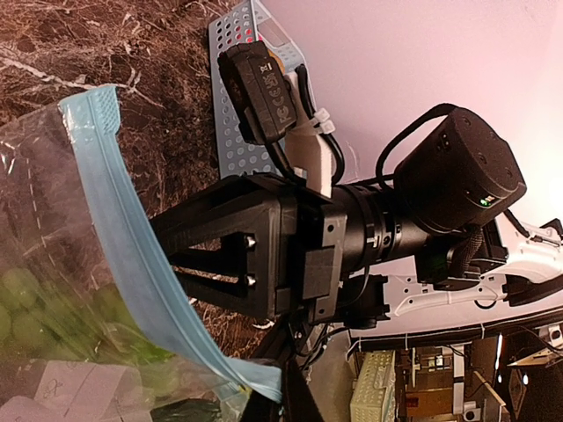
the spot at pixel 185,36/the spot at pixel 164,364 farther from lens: The spot at pixel 185,36.
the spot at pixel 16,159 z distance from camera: 14.9 cm.
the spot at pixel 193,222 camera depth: 13.9 cm.
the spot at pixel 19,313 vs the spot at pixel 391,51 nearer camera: The spot at pixel 19,313.
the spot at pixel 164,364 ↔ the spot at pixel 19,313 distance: 12.1 cm.
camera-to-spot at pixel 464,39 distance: 47.7 cm.
